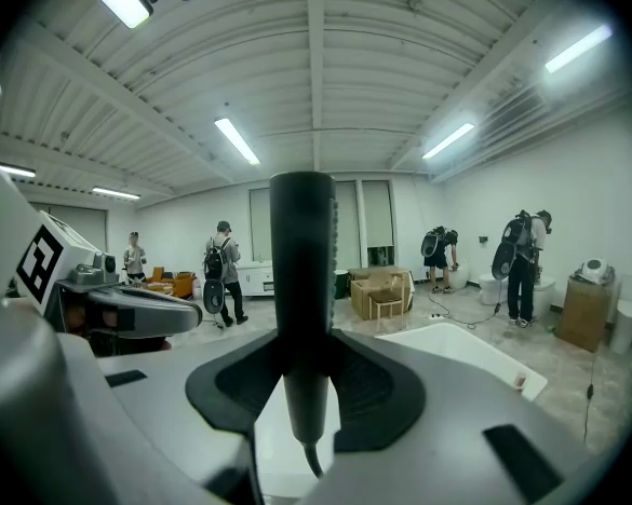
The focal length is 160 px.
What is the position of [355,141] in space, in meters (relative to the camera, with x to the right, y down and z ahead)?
(0.730, -1.989, 2.553)

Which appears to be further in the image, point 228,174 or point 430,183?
point 430,183

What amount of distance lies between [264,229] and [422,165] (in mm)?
4111

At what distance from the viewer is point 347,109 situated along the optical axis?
5.758 feet

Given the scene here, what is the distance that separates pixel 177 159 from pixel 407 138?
13.870 feet

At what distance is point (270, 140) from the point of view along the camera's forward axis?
7.685 feet

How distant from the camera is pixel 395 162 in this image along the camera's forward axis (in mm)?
2996

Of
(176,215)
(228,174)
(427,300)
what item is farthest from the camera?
(176,215)

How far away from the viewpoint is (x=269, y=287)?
322.3cm

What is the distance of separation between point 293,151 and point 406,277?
2.941 m

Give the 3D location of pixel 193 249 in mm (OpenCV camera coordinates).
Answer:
(-3135, -60, 3586)

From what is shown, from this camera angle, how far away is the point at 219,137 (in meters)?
1.981

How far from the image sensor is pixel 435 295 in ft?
9.017

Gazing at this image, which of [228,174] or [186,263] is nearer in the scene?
[228,174]

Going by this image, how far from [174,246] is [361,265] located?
16.179ft

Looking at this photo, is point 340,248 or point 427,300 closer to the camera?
point 427,300

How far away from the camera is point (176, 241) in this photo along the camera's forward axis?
355.5cm

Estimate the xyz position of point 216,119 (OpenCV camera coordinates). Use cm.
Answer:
(-108.4, -146.8, 130.3)

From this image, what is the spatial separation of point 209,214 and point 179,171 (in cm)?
124.9

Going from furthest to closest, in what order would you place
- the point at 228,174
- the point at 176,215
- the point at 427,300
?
the point at 176,215 → the point at 228,174 → the point at 427,300

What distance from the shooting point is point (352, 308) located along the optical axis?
270.5 cm

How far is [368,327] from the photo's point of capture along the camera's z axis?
2030mm

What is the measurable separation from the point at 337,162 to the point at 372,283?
268.1 cm
